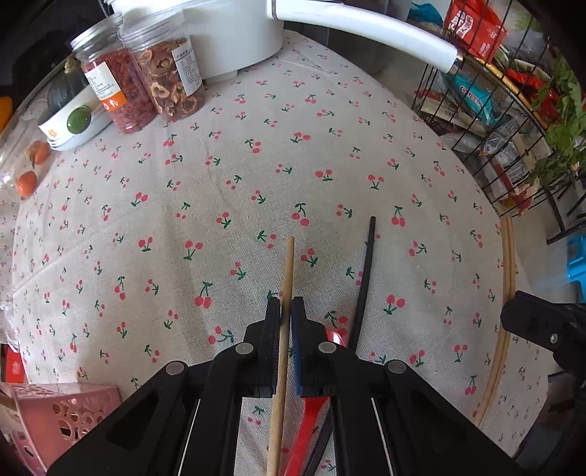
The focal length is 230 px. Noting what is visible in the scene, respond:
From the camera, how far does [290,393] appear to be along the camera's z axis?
0.118 meters

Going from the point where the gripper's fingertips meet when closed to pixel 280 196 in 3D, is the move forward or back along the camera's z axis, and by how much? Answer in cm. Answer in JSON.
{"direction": "forward", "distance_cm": 3.2}

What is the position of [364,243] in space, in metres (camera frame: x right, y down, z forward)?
(0.055, -0.003, 0.151)

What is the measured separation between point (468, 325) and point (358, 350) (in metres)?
0.099

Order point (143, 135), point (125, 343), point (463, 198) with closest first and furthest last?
point (125, 343), point (463, 198), point (143, 135)

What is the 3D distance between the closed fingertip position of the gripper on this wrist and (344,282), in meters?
0.041

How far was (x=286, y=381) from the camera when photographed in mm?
119

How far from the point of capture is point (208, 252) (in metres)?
0.149

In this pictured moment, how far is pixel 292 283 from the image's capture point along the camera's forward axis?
0.452 ft

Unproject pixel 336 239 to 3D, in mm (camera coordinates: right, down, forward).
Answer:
(35, -5, 152)

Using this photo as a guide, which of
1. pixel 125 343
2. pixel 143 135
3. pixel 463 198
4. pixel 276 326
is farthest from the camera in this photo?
pixel 143 135

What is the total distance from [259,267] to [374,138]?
0.526 ft

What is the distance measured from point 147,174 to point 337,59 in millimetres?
302

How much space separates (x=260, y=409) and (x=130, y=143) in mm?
275

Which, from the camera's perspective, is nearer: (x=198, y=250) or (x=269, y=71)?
(x=198, y=250)

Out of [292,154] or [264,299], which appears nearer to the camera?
[264,299]

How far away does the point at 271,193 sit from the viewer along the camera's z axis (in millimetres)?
164

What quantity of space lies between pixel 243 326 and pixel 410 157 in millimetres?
203

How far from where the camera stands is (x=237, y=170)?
0.170 m

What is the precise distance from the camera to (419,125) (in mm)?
196

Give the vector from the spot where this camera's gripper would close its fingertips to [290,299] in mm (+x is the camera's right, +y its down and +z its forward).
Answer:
(3, -4, 1)

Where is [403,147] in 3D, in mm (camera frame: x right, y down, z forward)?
(114, -97, 182)

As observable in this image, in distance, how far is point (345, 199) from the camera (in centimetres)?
16.2

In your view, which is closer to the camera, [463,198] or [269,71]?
[463,198]

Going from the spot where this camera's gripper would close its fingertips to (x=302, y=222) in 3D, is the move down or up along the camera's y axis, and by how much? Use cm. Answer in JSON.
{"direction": "up", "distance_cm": 5.2}

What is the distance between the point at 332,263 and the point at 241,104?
0.186 meters

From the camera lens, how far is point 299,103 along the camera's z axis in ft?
0.655
